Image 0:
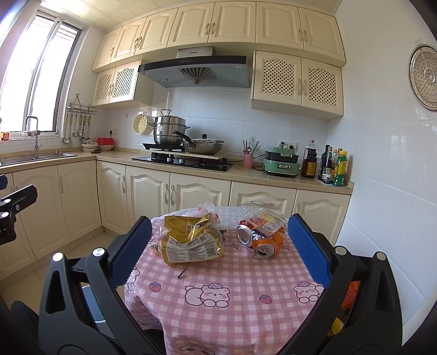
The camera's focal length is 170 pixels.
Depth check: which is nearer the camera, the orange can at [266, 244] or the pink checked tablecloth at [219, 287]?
The pink checked tablecloth is closest.
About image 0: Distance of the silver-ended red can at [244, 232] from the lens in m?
I'd say 0.411 m.
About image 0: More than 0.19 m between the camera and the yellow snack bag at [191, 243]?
Yes
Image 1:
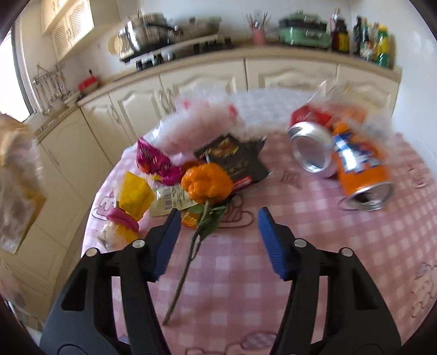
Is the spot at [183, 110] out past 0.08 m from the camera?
Yes
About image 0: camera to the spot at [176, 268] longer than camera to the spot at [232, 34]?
No
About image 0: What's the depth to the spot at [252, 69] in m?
Estimated at 1.192 m.
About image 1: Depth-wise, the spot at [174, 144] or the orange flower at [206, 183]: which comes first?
Should be the orange flower at [206, 183].
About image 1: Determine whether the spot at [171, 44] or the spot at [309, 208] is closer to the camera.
The spot at [309, 208] is closest.
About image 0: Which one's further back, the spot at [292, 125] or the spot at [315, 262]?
I'd go with the spot at [292, 125].
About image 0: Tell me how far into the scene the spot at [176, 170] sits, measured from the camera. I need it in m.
Roughly 1.071 m from the viewpoint.
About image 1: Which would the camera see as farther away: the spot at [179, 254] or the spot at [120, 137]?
The spot at [120, 137] is the more distant one.
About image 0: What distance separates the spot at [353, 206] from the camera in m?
0.816 m from the camera.
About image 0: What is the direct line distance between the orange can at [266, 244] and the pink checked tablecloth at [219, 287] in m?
approx 0.149 m
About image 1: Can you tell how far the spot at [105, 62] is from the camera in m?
The spot at [105, 62] sits about 1.147 m away.
